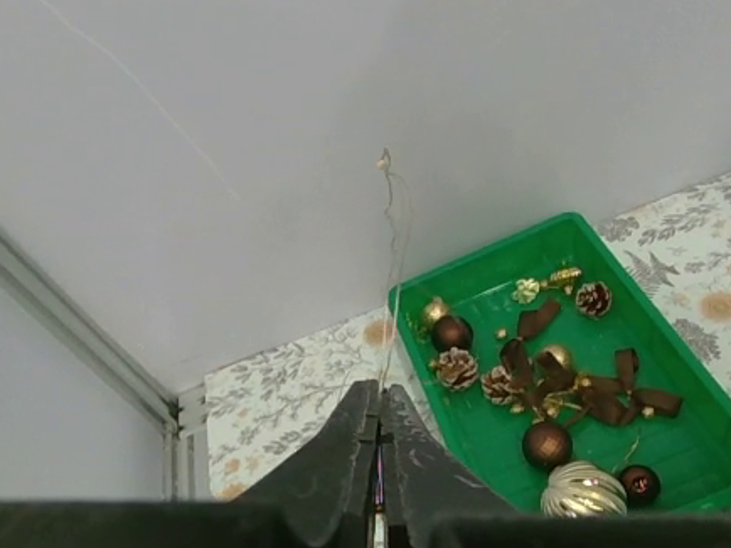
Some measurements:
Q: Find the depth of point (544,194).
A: 772 mm
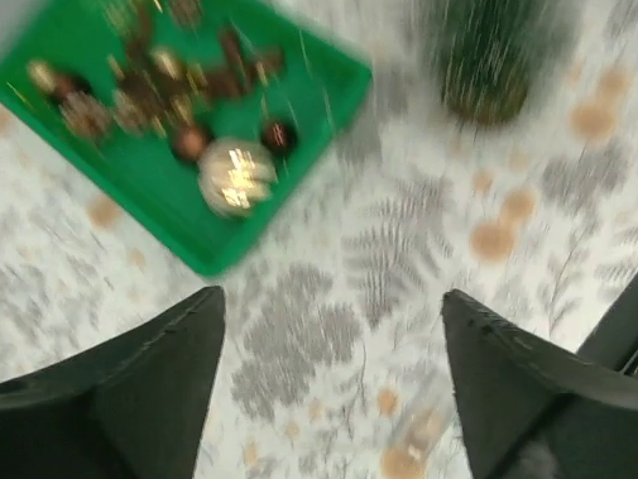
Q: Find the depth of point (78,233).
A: 550 mm
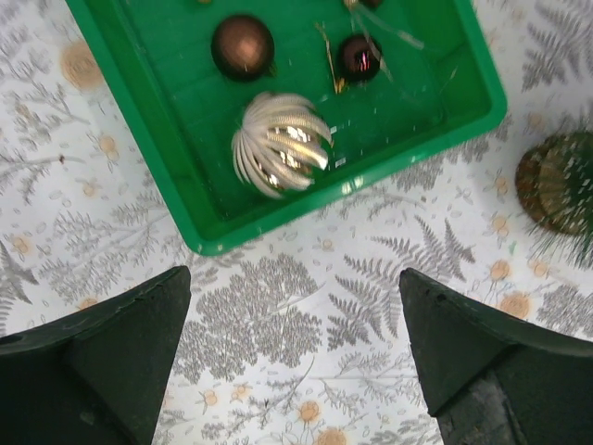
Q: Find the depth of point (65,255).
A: 314 mm
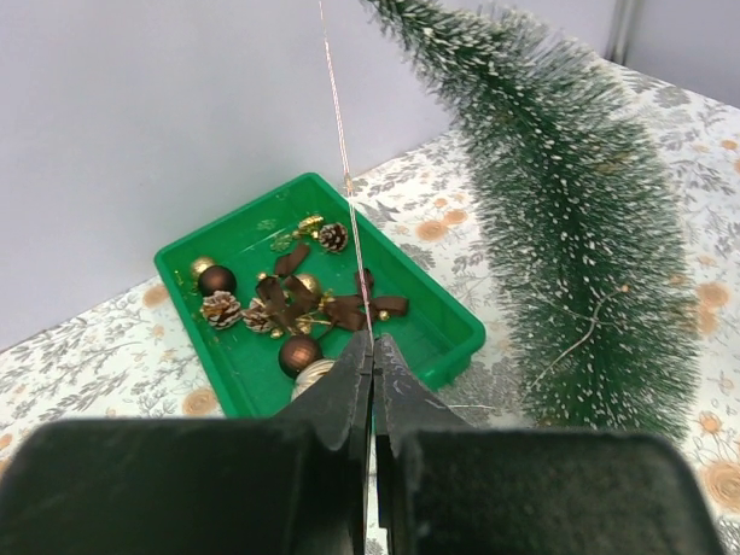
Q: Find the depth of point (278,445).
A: 32 mm
